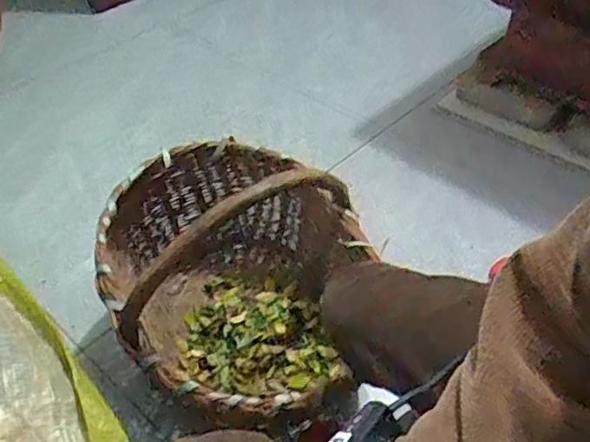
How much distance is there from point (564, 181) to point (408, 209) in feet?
1.06

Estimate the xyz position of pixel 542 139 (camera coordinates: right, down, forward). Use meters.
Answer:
(0.525, -0.174, 1.239)

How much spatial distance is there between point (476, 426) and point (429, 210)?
0.89 meters

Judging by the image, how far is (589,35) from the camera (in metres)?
1.25

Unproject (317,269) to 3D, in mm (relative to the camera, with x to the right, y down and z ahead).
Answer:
(36, 78, 953)

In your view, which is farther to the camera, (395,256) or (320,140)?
(320,140)

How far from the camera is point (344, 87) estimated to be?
4.968 ft

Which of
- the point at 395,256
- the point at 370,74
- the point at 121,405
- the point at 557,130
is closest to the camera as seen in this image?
the point at 121,405

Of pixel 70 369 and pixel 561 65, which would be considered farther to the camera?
pixel 561 65

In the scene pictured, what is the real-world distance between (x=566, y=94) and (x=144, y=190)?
0.93 metres

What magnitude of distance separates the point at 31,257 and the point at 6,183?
0.23 meters

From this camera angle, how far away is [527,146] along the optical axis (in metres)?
1.25

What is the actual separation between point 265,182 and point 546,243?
365 mm

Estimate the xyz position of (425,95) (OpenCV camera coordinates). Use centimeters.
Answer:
(31.9, -30.6, 142.8)

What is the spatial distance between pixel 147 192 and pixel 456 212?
61.5 cm

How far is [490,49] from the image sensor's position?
52.88 inches

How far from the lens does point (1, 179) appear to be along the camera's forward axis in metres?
1.25

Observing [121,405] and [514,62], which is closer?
[121,405]

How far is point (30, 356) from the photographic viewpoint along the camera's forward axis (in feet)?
1.73

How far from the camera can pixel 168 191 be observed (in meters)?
0.89

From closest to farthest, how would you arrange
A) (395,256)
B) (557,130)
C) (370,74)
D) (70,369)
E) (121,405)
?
(70,369), (121,405), (395,256), (557,130), (370,74)

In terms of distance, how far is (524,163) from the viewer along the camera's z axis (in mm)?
1232

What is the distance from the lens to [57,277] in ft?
3.71
